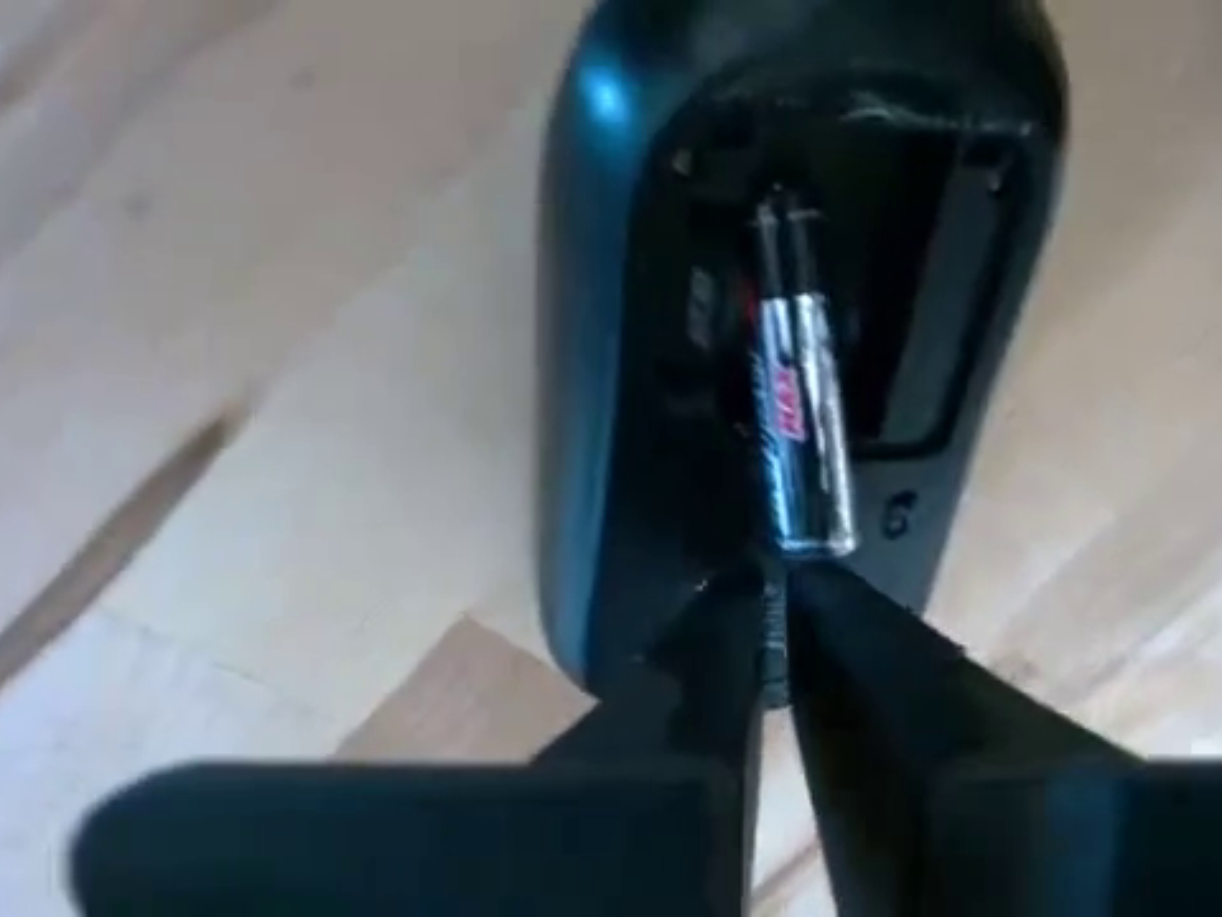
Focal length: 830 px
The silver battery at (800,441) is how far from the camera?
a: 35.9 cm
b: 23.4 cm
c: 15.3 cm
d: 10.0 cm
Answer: d
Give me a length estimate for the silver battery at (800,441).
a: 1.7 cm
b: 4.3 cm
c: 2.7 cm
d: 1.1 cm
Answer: b
